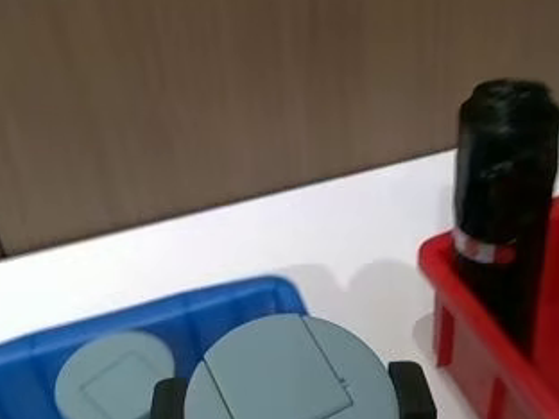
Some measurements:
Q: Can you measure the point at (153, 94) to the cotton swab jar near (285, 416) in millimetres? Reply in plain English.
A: Estimated: 317 mm.
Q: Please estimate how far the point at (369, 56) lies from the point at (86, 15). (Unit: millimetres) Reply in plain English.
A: About 191 mm apart.
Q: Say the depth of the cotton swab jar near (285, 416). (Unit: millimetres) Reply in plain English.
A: Depth: 164 mm.
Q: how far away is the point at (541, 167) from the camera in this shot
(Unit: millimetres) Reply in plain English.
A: It's roughly 285 mm from the lens.
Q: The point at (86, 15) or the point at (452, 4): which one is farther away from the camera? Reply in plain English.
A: The point at (452, 4), it's more distant.
